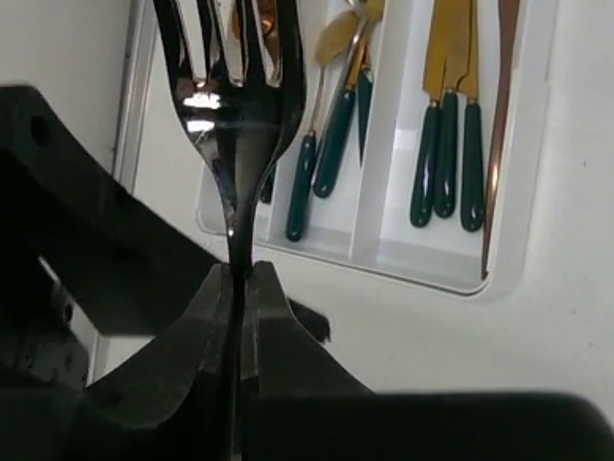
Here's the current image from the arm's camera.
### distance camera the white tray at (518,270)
38.6 cm

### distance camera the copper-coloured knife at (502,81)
39.4 cm

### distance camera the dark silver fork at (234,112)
12.8 cm

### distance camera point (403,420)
3.3 cm

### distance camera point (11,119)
13.3 cm

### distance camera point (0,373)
12.4 cm

